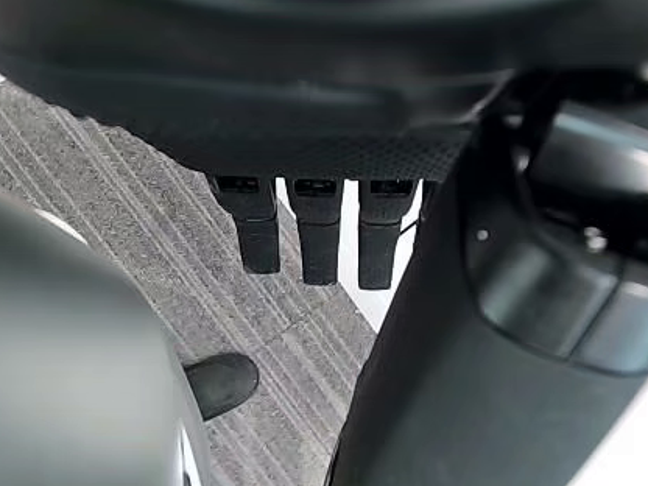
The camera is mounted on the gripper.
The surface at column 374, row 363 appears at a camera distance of 5.9 centimetres.
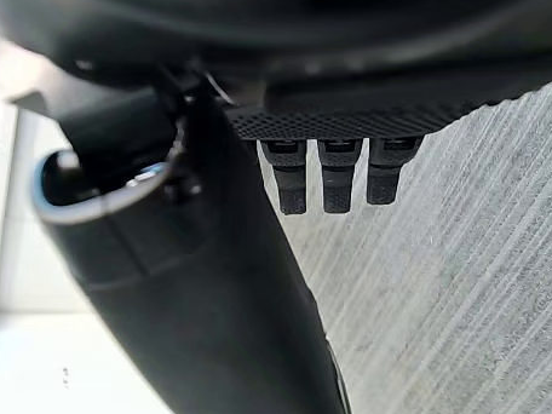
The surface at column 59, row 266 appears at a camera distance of 142.9 centimetres.
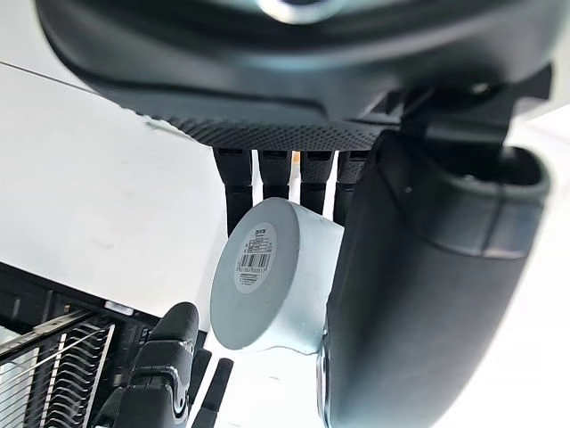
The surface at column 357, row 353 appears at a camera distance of 6.2 centimetres.
